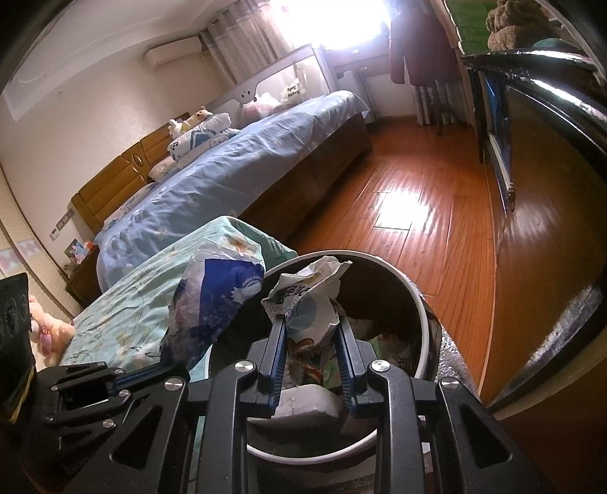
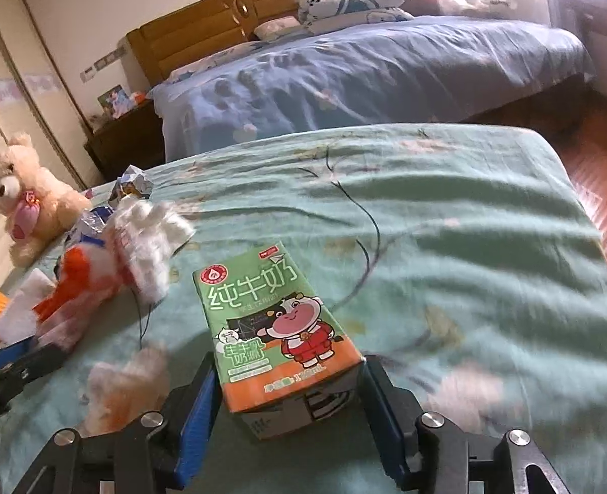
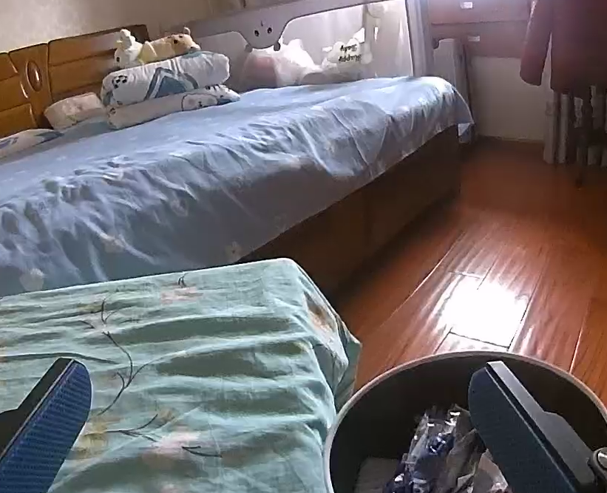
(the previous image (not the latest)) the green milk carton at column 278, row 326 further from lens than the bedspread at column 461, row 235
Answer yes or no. no
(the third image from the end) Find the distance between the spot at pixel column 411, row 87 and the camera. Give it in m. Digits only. 1.65
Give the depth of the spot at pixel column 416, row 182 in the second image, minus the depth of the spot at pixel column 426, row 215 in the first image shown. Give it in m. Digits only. -0.70
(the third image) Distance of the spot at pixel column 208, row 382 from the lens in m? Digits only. 0.33
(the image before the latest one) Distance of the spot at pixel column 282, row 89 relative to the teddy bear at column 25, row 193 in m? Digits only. 0.45
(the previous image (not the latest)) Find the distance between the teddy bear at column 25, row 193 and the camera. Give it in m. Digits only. 0.34
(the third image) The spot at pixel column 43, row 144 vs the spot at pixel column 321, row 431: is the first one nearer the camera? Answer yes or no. no
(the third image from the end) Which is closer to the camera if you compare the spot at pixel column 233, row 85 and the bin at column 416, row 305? bin at column 416, row 305
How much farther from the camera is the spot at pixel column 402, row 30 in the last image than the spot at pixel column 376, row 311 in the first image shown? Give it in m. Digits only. 1.53
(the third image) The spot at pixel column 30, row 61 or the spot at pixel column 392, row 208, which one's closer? spot at pixel column 392, row 208
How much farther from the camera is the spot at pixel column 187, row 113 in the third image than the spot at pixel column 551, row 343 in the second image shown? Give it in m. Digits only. 1.63
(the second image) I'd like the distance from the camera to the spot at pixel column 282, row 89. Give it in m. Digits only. 0.46
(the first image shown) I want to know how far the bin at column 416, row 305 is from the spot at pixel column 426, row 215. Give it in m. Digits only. 0.89
